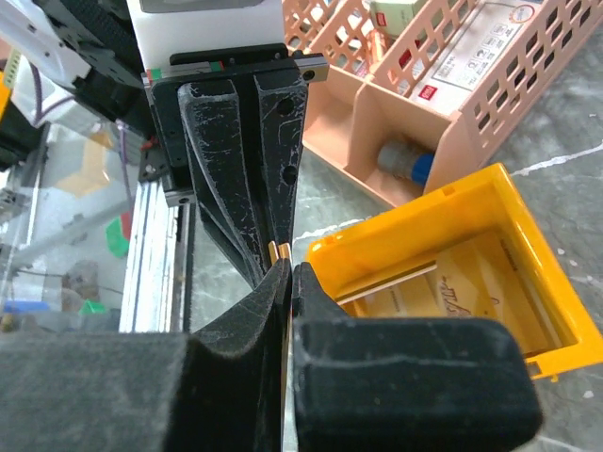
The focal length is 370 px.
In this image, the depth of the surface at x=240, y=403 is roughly 5.2 centimeters.
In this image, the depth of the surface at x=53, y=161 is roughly 78.1 centimeters.
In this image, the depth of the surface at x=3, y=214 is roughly 78.0 centimeters.
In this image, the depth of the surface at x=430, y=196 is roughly 24.2 centimeters.
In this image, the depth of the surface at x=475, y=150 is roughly 28.3 centimeters.
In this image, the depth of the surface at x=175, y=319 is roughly 43.7 centimeters.
